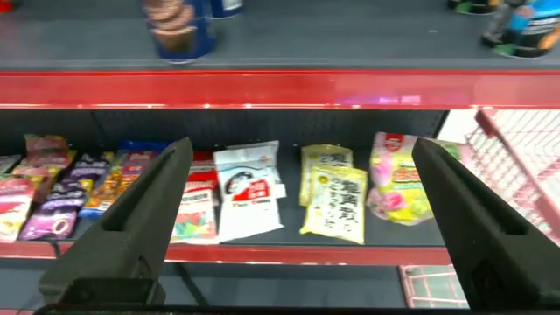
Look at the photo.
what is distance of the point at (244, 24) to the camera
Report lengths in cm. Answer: I'd say 38 cm.
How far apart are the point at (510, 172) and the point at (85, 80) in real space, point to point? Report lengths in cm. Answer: Around 68 cm, point to point.
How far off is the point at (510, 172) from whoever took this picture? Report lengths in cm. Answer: Around 52 cm.
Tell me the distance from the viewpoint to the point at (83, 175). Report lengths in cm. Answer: It's about 75 cm away.
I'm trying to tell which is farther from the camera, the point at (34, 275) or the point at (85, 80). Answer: The point at (34, 275) is the more distant one.
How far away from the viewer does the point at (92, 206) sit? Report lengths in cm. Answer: Close to 66 cm.
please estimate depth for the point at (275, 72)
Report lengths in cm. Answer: It's about 30 cm away.
